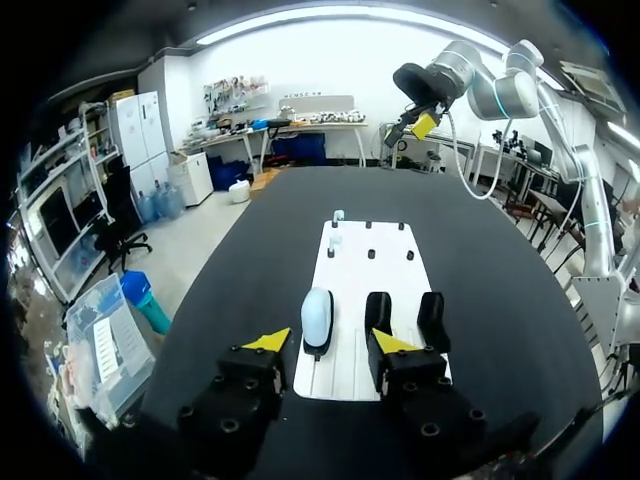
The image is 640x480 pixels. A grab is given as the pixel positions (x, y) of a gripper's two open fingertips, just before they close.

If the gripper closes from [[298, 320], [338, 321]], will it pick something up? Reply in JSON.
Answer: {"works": true}

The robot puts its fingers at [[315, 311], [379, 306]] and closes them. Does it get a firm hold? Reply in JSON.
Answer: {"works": false, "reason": "finger_hits_object"}

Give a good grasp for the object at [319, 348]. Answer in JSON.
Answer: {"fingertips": [[295, 320], [341, 323]]}

